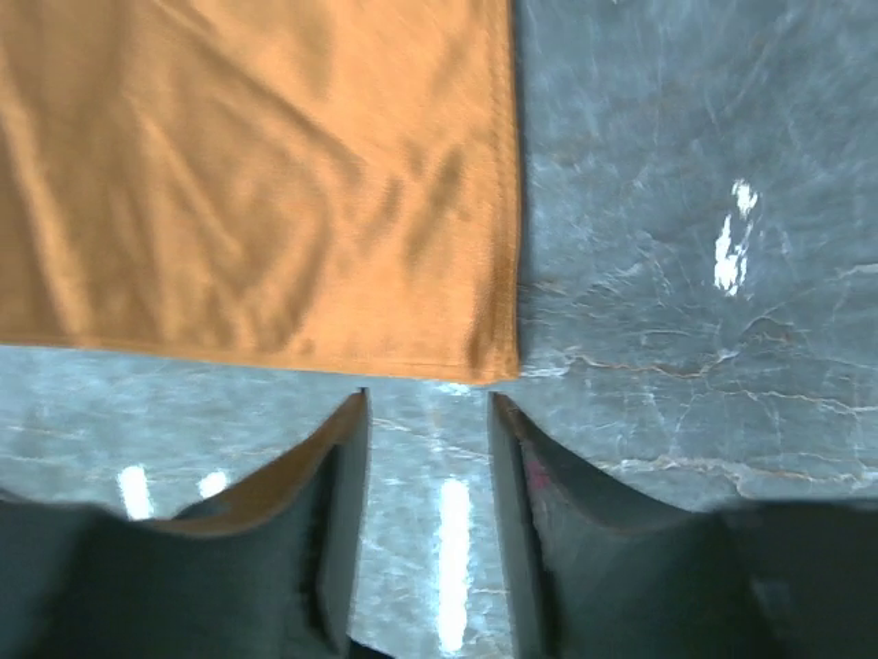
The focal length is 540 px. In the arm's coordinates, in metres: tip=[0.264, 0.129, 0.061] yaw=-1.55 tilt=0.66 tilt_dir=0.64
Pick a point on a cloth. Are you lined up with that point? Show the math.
Cloth: at (266, 181)
Where the gripper would land if lowered straight down: (490, 343)
Gap right in the picture ≈ -0.093 m
Gap up in the picture ≈ 0.055 m
Picture right, in the arm's axes = (cos(yaw), sin(yaw)) = (cos(-1.55), sin(-1.55)) = (0.021, -1.000)
Picture up, in the arm's axes = (-sin(yaw), cos(yaw)) = (1.000, 0.021)
Move = gap right · picture right + gap up · picture up = -0.093 · (0.021, -1.000) + 0.055 · (1.000, 0.021) = (0.053, 0.094) m
Target = tip + move = (0.264, 0.129) + (0.053, 0.094) = (0.317, 0.223) m
Length of the move = √(0.053² + 0.094²) = 0.108 m
Lined up (within 0.02 m)? 0.108 ≥ 0.02, so no
